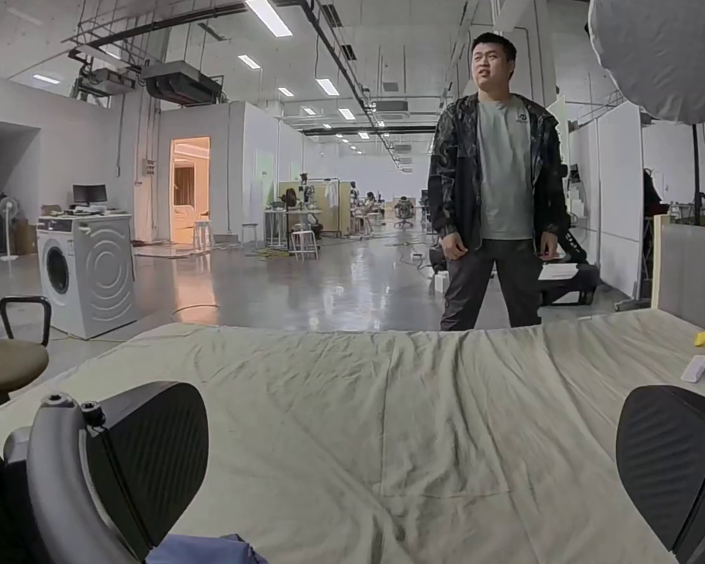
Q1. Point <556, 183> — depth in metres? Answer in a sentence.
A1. Its depth is about 1.28m.

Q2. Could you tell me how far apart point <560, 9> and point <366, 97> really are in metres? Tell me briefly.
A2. About 4.71m.

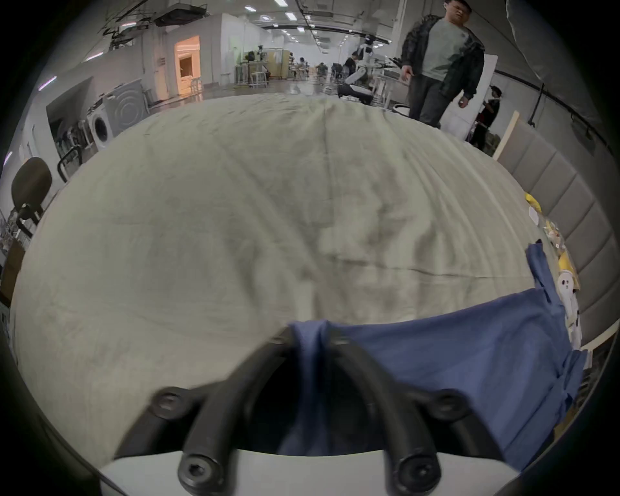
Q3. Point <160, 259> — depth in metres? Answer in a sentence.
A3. Its depth is about 0.12m.

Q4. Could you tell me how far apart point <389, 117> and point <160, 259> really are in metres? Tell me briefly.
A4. About 0.69m.

